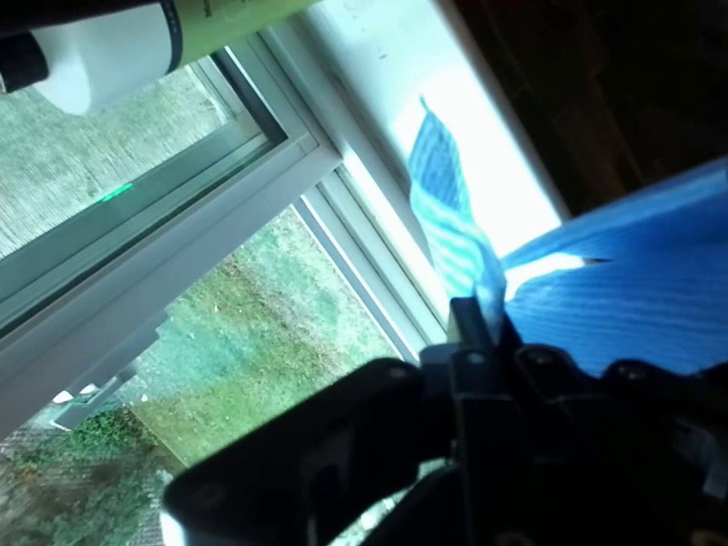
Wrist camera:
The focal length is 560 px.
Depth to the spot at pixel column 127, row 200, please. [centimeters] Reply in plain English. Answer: Looking through the camera, the spot at pixel column 127, row 200 is about 32.9 centimetres away.
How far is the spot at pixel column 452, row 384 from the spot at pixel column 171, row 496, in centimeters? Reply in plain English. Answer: A string stretched from the spot at pixel column 452, row 384 to the spot at pixel column 171, row 496 would measure 5.7 centimetres.
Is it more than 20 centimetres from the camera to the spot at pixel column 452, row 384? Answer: No
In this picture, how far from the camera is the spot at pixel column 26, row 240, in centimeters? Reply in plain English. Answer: From the look of it, the spot at pixel column 26, row 240 is 30.5 centimetres from the camera.
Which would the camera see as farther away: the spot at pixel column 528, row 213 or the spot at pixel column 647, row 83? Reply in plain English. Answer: Of the spot at pixel column 528, row 213 and the spot at pixel column 647, row 83, the more distant from the viewpoint is the spot at pixel column 647, row 83.
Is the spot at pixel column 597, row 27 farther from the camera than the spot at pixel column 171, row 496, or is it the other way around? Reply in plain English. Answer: Of the spot at pixel column 597, row 27 and the spot at pixel column 171, row 496, the one with the larger depth is the spot at pixel column 597, row 27.
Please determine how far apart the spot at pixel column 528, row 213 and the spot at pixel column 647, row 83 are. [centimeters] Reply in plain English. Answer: The Euclidean distance from the spot at pixel column 528, row 213 to the spot at pixel column 647, row 83 measures 25.9 centimetres.
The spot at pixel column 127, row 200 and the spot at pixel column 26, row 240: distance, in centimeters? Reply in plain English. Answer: A straight line from the spot at pixel column 127, row 200 to the spot at pixel column 26, row 240 would be 5.6 centimetres long.
